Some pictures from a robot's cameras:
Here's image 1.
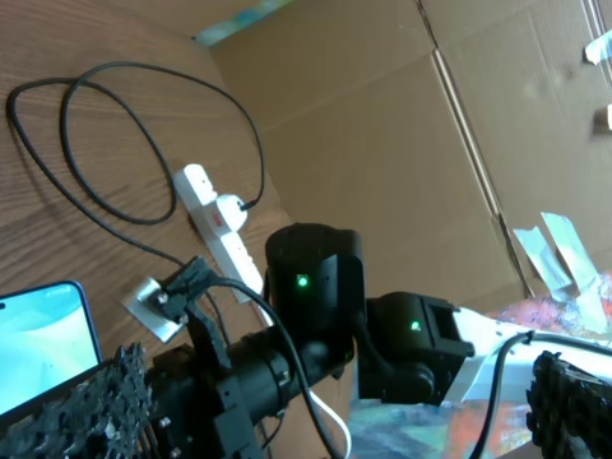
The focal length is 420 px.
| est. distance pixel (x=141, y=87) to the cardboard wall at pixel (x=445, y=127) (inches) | 23 |
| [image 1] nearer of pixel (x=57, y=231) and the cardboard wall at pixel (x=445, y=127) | pixel (x=57, y=231) |
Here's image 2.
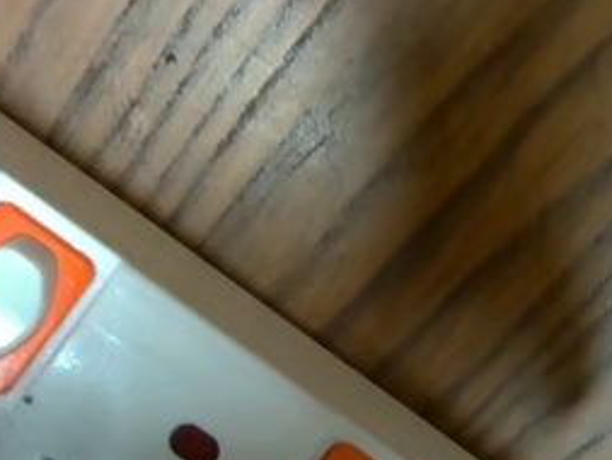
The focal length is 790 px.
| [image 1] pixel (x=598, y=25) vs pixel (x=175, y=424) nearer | pixel (x=175, y=424) |
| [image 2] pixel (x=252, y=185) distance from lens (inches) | 5 |
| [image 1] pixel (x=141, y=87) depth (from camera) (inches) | 24 |
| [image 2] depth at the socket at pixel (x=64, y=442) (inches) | 4 |
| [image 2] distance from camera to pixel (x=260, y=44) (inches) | 4 |
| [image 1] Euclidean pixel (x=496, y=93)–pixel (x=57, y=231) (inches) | 32 |
